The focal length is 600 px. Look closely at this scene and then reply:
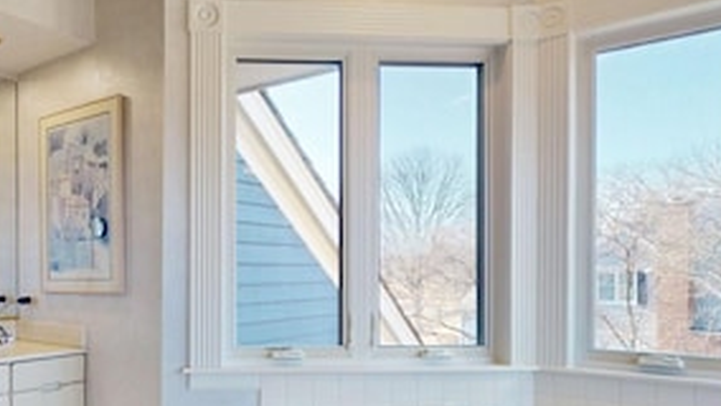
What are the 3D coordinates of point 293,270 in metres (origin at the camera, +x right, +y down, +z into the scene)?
(-0.32, 0.30, 2.67)

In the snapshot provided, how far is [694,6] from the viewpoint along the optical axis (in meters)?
2.80

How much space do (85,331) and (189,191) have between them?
82 centimetres

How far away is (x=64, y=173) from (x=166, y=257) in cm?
70

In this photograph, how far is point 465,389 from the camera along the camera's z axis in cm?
269

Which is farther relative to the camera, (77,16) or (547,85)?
(547,85)

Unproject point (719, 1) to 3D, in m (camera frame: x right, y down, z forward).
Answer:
(1.20, -0.70, 2.77)

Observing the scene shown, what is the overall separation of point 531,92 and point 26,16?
82.8 inches

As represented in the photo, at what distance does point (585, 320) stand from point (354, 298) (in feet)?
3.09

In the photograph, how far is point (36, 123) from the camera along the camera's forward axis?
266cm

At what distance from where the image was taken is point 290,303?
2.63 m

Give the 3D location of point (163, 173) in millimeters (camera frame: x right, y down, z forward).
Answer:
(-811, -125, 2381)

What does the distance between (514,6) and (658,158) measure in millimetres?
839

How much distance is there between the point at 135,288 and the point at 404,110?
1.39 m

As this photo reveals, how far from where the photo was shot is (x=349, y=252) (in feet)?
8.72

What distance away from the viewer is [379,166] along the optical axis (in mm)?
2759

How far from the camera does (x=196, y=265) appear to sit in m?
2.37

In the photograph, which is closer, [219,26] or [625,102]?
[219,26]

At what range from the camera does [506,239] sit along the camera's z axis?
112 inches

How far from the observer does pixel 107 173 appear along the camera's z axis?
8.05 feet
